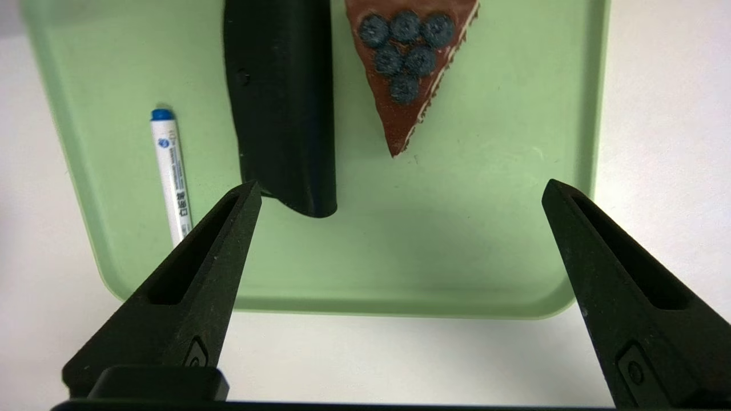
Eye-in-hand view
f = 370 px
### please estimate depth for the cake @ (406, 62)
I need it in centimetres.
about 19.0 cm

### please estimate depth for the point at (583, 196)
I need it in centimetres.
about 10.7 cm

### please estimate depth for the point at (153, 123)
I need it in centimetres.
about 26.1 cm

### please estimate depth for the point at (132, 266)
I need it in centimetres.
about 32.1 cm

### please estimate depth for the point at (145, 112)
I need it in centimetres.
about 27.8 cm

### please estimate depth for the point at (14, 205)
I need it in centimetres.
about 32.9 cm

